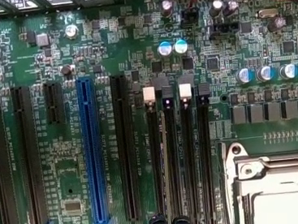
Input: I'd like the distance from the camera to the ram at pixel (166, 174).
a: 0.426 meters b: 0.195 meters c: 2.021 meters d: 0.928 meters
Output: b
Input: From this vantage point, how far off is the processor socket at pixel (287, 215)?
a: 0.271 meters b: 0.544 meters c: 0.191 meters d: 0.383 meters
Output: c
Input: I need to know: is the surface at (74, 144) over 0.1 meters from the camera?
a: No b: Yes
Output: b
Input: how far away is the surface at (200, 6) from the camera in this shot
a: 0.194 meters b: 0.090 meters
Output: a
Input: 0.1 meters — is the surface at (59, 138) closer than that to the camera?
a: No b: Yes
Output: a
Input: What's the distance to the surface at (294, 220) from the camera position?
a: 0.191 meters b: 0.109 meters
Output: a
